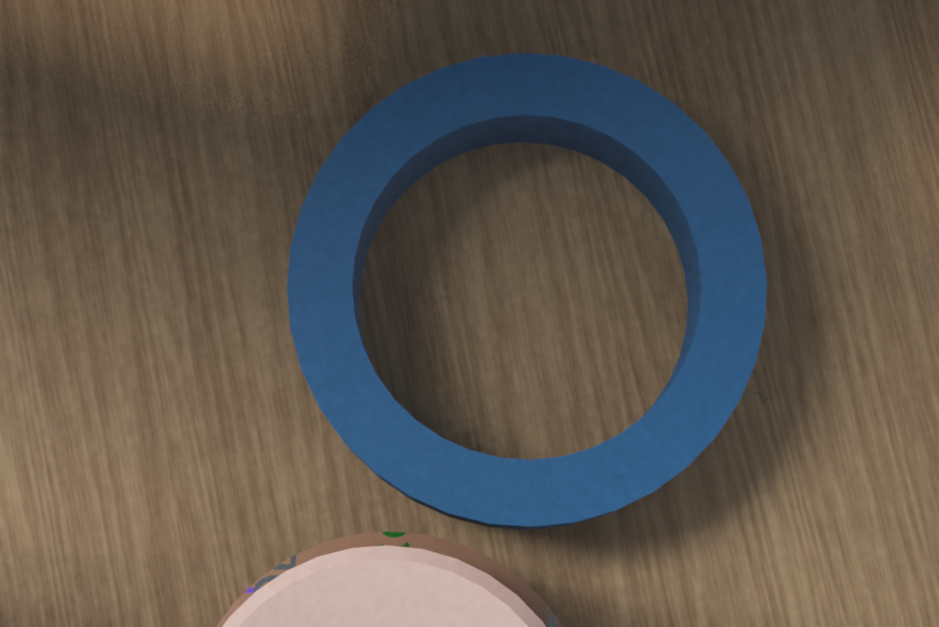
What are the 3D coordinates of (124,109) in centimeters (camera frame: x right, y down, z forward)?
(-8.1, -4.8, 40.5)

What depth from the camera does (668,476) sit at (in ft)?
1.207

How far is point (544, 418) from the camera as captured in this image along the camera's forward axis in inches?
15.50

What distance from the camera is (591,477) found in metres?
0.368

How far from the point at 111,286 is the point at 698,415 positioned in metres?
0.138

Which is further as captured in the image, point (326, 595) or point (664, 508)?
point (664, 508)

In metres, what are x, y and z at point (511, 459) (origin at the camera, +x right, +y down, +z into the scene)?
(0.009, 0.031, 0.368)

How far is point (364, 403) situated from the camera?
0.370 metres

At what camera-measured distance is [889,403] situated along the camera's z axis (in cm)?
39.4

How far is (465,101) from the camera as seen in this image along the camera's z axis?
380 mm

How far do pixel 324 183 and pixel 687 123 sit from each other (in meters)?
0.081

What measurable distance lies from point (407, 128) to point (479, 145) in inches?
1.05

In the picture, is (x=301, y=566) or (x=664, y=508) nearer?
(x=301, y=566)

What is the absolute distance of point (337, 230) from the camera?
14.80 inches

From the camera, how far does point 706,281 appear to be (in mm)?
374

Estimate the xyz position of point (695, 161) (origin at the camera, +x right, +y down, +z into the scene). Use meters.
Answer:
(0.050, -0.033, 0.378)

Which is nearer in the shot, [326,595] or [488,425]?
[326,595]

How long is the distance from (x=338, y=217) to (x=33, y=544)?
0.102 metres

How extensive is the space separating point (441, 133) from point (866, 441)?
0.119 m

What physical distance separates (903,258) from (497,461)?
0.109 m

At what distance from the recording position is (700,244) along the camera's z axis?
376 millimetres
